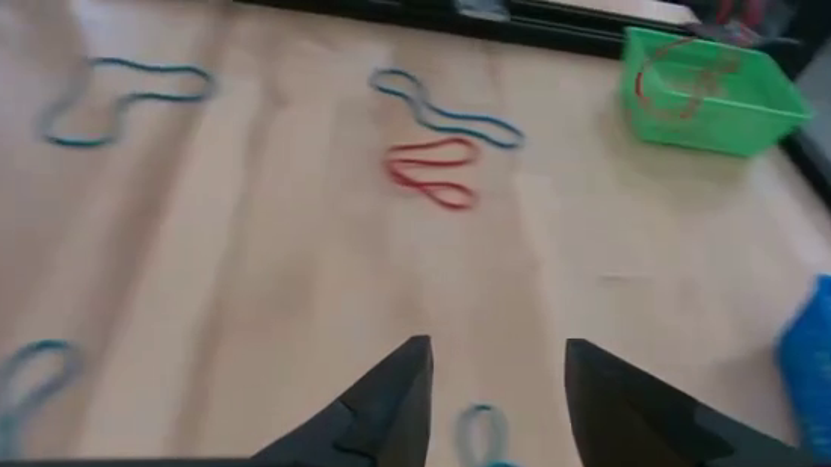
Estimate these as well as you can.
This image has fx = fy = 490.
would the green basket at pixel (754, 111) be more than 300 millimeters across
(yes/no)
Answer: no
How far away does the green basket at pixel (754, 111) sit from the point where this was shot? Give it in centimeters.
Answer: Close to 41.9 centimeters.
